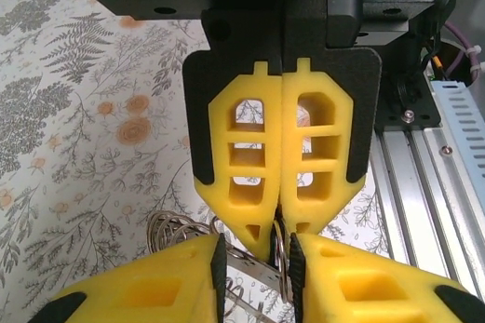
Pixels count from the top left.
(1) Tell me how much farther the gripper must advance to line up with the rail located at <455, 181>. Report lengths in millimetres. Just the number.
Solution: 215
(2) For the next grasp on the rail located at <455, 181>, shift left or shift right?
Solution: right
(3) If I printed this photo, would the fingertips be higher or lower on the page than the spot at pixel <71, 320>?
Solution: higher
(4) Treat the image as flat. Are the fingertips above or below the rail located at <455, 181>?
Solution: below
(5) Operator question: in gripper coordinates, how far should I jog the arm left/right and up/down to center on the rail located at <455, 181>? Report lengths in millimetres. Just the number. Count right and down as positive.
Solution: 192, 133
